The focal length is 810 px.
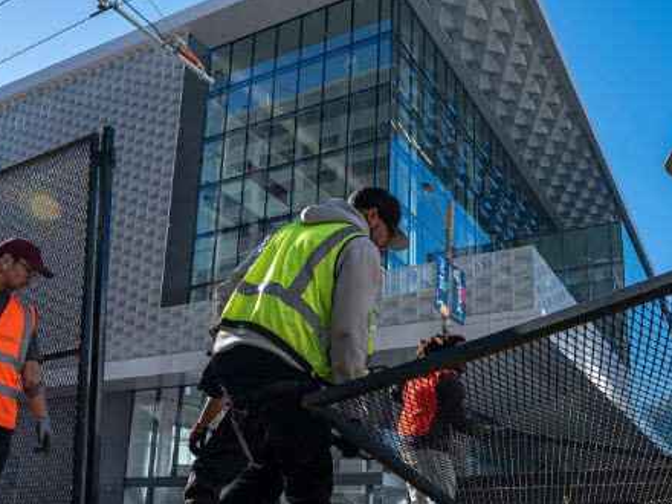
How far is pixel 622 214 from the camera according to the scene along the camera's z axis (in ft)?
140

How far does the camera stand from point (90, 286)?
403 cm

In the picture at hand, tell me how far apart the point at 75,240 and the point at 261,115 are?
2217cm

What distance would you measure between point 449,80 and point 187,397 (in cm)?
1387

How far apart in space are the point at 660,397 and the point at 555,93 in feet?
103

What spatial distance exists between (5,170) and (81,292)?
3.69 ft

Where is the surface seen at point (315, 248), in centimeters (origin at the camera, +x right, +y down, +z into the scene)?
(-7, -1, 262)

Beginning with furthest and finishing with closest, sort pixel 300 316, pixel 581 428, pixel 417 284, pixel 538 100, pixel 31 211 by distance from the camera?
1. pixel 538 100
2. pixel 417 284
3. pixel 31 211
4. pixel 300 316
5. pixel 581 428

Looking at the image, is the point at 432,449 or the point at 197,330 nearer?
the point at 432,449

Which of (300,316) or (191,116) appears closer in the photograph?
(300,316)

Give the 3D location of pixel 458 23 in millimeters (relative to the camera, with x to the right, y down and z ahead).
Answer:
(4155, -7714, 27366)

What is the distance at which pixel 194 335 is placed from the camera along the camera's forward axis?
23.0m

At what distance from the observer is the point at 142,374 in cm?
2336

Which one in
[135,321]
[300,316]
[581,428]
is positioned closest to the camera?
[581,428]

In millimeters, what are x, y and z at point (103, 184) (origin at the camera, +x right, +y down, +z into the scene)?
(-1185, -346, 4198)

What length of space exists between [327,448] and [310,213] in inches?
32.5

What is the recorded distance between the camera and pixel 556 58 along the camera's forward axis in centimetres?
2997

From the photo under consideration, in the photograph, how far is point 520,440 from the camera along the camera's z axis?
219 centimetres

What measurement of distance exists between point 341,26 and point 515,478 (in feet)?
79.6

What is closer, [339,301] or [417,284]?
[339,301]

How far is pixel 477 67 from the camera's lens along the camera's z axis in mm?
29392

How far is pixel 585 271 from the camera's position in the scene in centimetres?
2632

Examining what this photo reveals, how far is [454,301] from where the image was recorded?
16668mm
